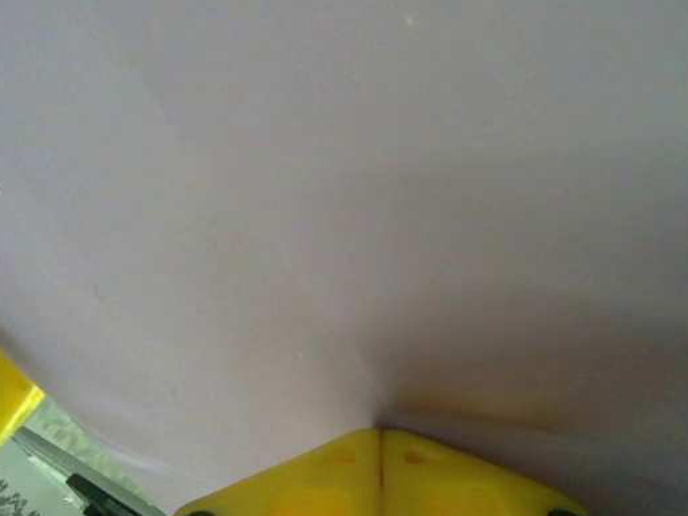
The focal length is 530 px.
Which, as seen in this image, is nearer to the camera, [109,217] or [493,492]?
[493,492]

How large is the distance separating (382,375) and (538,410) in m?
0.025

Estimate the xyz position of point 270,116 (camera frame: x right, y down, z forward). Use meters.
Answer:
(-0.009, -0.017, 0.064)

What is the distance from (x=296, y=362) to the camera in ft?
0.318

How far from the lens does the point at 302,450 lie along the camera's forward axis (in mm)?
121

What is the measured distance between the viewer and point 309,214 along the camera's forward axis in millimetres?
70

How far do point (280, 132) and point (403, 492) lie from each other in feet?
0.160

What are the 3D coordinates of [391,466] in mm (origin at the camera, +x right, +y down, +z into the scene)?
(7, 30, 75)

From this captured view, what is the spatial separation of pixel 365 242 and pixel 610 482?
0.045m

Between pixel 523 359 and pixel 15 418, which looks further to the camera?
pixel 15 418

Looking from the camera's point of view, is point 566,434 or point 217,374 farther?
point 217,374

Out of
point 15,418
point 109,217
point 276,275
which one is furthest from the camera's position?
point 15,418

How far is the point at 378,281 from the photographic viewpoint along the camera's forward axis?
0.070 m

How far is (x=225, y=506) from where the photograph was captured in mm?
66

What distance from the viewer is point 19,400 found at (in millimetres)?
160

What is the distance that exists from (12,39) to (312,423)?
0.087 m

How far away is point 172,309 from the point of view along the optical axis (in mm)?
116

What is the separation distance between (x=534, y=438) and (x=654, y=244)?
37 mm

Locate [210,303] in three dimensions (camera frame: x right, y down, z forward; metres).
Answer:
(-0.026, 0.009, 0.103)

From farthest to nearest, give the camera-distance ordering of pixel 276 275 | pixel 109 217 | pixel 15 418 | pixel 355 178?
1. pixel 15 418
2. pixel 109 217
3. pixel 276 275
4. pixel 355 178

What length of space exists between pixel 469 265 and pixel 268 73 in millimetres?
32

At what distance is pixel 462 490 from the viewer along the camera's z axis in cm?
7.0

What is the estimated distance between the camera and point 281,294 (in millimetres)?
86
